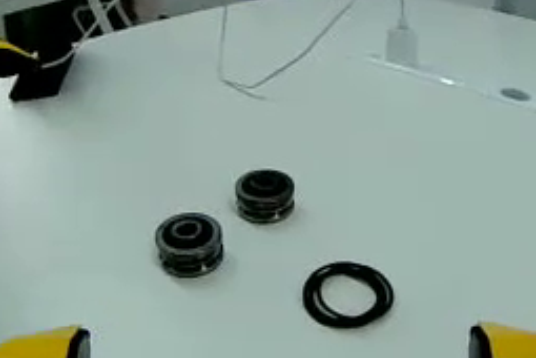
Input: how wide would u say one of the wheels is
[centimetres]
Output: 3.7
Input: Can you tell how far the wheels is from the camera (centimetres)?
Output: 24.9
